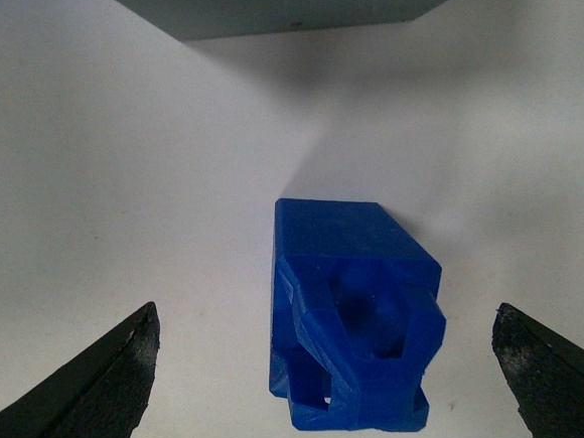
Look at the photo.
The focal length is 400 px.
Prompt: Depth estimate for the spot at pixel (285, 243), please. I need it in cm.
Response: around 11.6 centimeters

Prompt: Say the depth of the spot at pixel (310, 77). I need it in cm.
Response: around 15.6 centimeters

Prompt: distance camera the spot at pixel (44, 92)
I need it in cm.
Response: around 15.0 centimeters

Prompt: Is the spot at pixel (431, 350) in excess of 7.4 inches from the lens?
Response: no

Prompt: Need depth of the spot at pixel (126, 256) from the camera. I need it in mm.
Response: around 168 millimeters

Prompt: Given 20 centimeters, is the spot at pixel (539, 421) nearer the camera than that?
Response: yes

